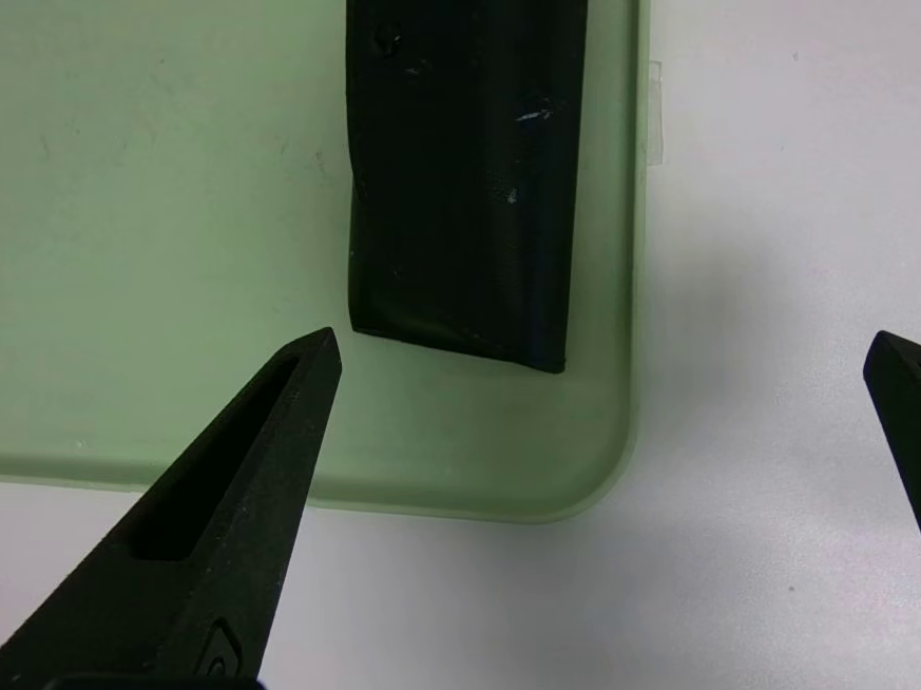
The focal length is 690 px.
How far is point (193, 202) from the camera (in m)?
0.240
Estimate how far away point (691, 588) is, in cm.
21.5
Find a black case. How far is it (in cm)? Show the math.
Location: (463, 179)
Edge pixels: (352, 183), (576, 186)
Span in pixels = √((576 − 352)² + (186 − 183)²) = 224 px
Physical span ≈ 6.4 cm
Distance from the camera = focal length × physical span ÷ span in pixels = 690 × 6.4 ÷ 224 = 19.7 cm
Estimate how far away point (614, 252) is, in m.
0.210
